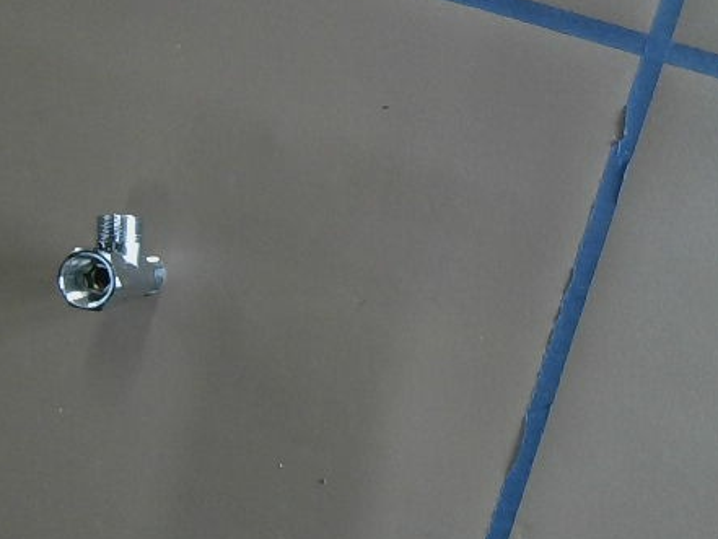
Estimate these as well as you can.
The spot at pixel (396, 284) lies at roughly 14 inches from the camera.
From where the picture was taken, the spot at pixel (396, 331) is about 14 inches away.
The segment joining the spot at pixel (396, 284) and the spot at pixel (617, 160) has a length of 5 inches.
